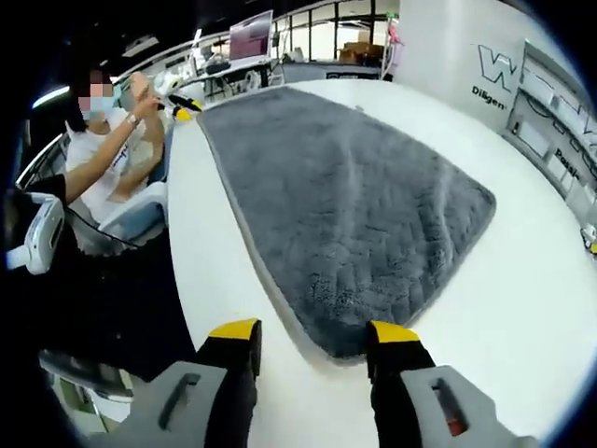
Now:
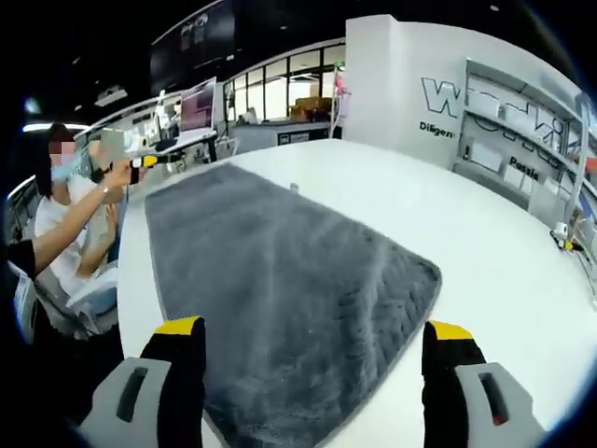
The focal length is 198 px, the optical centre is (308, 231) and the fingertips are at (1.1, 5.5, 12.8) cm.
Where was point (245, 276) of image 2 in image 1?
[322, 168]
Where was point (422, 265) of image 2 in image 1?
[480, 190]
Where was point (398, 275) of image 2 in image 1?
[461, 192]
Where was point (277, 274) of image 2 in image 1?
[357, 167]
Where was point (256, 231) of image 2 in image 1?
[329, 134]
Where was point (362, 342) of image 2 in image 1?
[439, 227]
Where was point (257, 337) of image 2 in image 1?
[342, 213]
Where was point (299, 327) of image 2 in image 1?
[381, 210]
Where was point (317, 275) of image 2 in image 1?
[393, 174]
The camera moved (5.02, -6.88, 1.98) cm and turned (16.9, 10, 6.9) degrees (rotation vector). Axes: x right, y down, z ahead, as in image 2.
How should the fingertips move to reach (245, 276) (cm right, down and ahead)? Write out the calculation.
In image 1: (322, 168)
Lens distortion: too large to triangulate
Estimated depth ≈ 23.6 cm
Right of the camera ≈ -7.9 cm
Down from the camera ≈ 5.7 cm
Offset = (right, down, depth) − fingertips = (-7.9, 5.7, 23.6) − (1.1, 5.5, 12.8) = (-9.0, 0.2, 10.8) cm
Would the fingertips close on that exact spot? no
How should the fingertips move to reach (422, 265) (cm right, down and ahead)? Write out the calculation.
In image 1: (480, 190)
Lens distortion: too large to triangulate
Estimated depth ≈ 24.8 cm
Right of the camera ≈ 16.5 cm
Down from the camera ≈ 4.8 cm
Offset = (right, down, depth) − fingertips = (16.5, 4.8, 24.8) − (1.1, 5.5, 12.8) = (15.4, -0.7, 12.0) cm
Would the fingertips close on that exact spot? no
